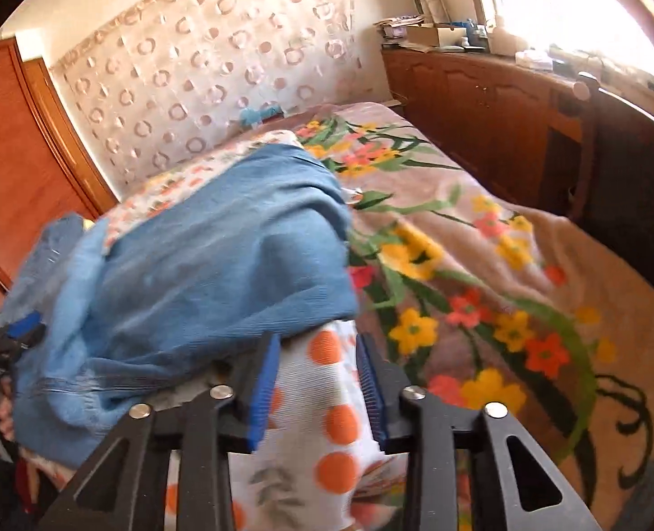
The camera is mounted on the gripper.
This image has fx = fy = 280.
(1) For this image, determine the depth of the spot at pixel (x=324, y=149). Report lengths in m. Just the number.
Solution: 1.01
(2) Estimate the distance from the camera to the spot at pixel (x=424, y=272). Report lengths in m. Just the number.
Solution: 0.51
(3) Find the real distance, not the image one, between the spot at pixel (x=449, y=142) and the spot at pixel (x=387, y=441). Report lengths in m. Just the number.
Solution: 1.70
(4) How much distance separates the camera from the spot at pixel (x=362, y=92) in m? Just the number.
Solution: 1.83
